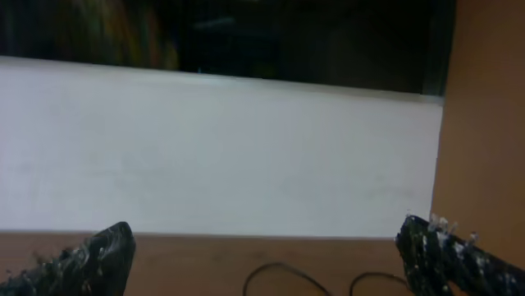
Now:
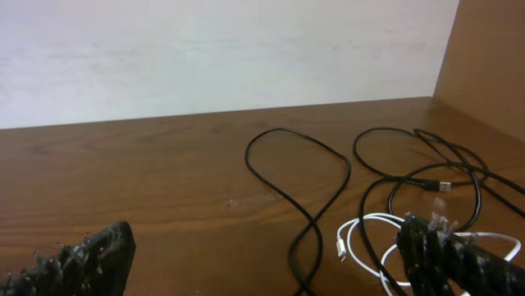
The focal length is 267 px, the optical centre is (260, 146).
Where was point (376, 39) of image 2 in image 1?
[369, 186]
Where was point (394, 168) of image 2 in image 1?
out of view
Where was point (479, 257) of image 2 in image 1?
on the gripper
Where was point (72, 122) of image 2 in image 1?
[83, 231]
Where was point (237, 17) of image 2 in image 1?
[250, 158]
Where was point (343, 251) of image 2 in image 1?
out of view
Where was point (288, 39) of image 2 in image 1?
[291, 178]
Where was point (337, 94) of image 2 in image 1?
[334, 231]
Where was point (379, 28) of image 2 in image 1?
[370, 176]
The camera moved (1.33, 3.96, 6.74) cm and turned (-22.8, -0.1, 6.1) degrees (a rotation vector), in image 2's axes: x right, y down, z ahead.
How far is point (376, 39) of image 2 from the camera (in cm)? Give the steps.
In image 1: (369, 186)
Lens distortion: small
Corrected for the turn = (369, 186) rotated by (22.8, 0.1, -6.1) degrees = (371, 66)
Parallax in y = 66 - 39 = 27 px
Pixels from centre = 66 - 146 = -80 px
Depth = (focal length * move down - pixels from centre * move ahead) / parallax = (267 * 3.96 - (-80) * 6.74) / 27 = (1057.32 - (-539.2)) / 27 = 1596.52 / 27 = 59.1 cm
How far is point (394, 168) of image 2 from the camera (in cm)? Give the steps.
In image 1: out of view, so can't triangulate
Depth by eye ≈ 42.1 cm
